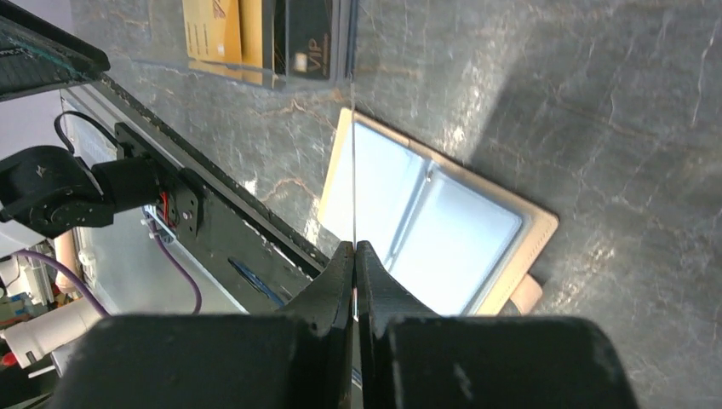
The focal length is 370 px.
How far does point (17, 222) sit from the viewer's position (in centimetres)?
34.4

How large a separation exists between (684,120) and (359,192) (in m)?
0.190

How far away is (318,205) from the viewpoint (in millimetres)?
315

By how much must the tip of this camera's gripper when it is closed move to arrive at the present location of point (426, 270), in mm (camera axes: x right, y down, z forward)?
(49, 28, 108)

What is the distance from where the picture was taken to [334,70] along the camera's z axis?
250 millimetres

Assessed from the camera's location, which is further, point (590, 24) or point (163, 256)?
point (163, 256)

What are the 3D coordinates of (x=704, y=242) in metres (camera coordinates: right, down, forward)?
(0.159, 0.017, 0.168)

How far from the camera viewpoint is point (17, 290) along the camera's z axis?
1.134m

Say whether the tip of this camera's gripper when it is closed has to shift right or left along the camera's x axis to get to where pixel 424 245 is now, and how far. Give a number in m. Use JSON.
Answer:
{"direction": "right", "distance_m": 0.046}

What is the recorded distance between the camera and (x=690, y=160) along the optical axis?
0.163m

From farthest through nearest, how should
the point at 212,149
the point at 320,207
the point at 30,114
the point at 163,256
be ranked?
the point at 30,114, the point at 163,256, the point at 212,149, the point at 320,207

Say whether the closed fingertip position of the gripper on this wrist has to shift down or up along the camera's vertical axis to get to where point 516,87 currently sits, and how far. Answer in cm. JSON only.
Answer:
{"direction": "up", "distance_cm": 8.1}

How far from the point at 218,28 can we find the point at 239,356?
337mm

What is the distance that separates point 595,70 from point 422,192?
0.374 feet

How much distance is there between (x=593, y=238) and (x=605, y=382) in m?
0.196

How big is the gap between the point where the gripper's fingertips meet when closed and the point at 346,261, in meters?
0.034

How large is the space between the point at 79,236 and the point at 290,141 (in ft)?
2.414

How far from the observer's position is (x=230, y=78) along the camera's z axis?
33.8 cm

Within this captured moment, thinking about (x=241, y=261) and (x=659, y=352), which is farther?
(x=241, y=261)

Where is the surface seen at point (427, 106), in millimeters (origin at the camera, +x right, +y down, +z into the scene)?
(43, -63, 231)

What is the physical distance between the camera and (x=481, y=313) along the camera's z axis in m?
0.243

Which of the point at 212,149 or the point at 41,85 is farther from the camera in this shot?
the point at 212,149

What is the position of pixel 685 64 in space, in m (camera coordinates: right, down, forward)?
(0.139, -0.060, 0.155)

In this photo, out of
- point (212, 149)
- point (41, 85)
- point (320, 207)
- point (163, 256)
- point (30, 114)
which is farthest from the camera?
point (30, 114)

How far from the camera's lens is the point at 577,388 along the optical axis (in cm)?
2.9

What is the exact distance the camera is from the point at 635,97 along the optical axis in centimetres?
16.8

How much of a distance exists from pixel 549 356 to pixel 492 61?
0.659 ft
